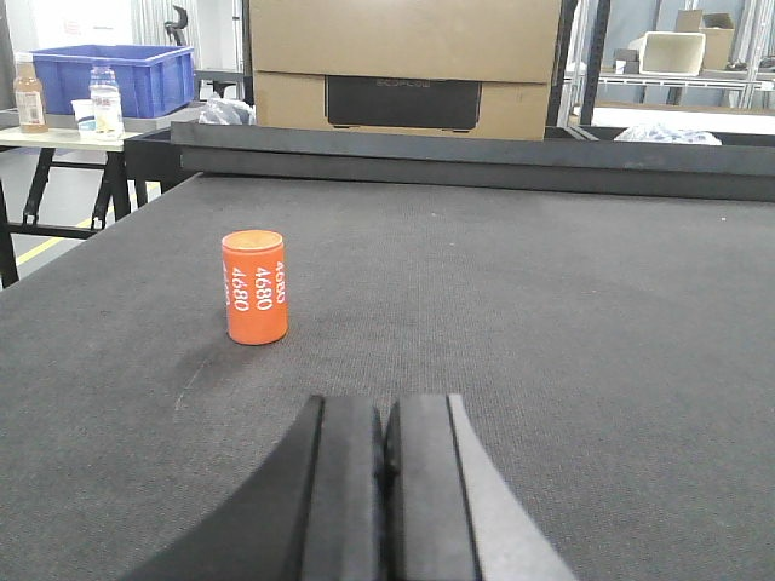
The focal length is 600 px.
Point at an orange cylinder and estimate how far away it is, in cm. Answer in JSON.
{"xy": [256, 289], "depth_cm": 44.7}
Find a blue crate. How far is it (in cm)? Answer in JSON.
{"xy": [120, 70], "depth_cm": 149.2}
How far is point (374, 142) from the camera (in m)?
0.938
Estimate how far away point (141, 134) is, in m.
1.434
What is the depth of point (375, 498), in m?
0.083
